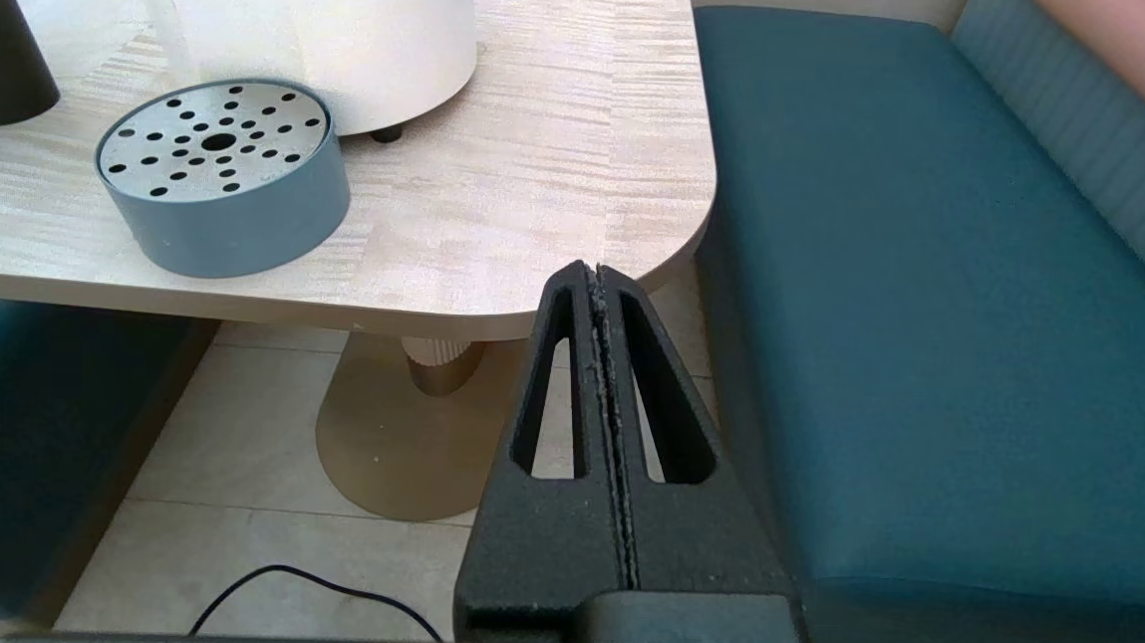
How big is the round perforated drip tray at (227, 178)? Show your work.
Physical size ≈ 10.9 cm
Edge pixels: (117, 203), (337, 154)
Size in the image = √((337 − 117)² + (203 − 154)²) = 225 px
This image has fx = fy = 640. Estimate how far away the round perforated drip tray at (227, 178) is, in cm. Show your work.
Distance from the camera = focal length × physical size ÷ size in the image = 640 × 10.9 ÷ 225 = 31.0 cm
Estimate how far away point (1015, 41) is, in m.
1.024
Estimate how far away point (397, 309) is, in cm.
32.7
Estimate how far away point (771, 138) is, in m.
0.949
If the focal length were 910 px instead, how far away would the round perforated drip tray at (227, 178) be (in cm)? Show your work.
Distance from the camera = focal length × physical size ÷ size in the image = 910 × 10.9 ÷ 225 = 44.1 cm
